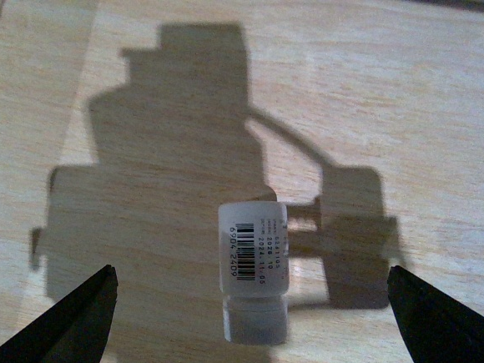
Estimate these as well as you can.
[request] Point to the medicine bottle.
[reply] (x=254, y=272)
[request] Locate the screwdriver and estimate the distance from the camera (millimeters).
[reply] I can't find the screwdriver in this picture.
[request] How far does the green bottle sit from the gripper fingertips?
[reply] There isn't a green bottle in this view.
